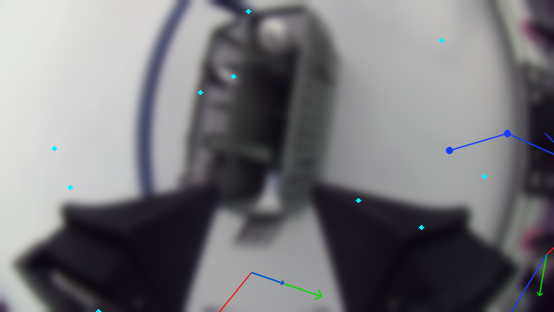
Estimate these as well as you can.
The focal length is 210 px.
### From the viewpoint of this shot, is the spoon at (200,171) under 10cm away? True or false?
false

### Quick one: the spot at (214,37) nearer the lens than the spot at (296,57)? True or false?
false

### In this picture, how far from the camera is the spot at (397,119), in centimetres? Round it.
22

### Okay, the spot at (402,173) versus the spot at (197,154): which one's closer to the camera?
spot at (402,173)

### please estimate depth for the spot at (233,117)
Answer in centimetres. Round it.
21

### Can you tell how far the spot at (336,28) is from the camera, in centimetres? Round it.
26

